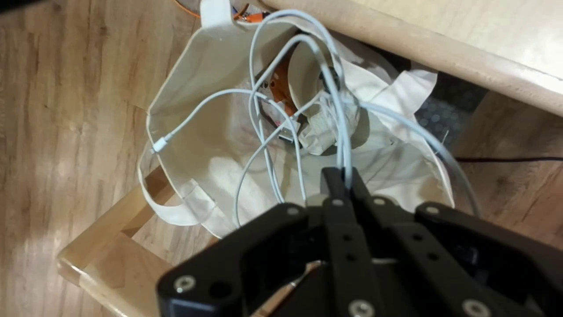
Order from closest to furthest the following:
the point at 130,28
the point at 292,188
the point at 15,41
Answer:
the point at 292,188
the point at 130,28
the point at 15,41

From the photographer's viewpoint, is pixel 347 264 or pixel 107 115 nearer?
pixel 347 264

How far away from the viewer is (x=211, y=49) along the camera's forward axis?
30.6cm

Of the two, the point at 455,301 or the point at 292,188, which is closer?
the point at 455,301

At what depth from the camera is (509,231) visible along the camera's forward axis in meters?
0.110

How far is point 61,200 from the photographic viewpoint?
4.703ft

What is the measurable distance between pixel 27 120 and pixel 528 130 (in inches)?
72.46

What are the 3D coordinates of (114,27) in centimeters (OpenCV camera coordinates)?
(-58.7, -45.8, 111.8)

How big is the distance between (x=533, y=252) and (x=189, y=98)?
0.324 meters

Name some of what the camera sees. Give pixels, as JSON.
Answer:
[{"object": "white cable", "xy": [345, 145]}]

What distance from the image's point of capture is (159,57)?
111.6 centimetres

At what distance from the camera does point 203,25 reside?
275mm

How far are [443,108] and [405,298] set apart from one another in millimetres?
585

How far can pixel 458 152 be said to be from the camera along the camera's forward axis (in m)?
1.070

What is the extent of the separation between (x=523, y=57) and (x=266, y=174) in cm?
32.1

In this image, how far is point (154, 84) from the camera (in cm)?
115.4

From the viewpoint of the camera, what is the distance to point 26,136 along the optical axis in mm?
1358

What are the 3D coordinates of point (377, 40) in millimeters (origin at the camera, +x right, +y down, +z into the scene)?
(83, -105, 286)
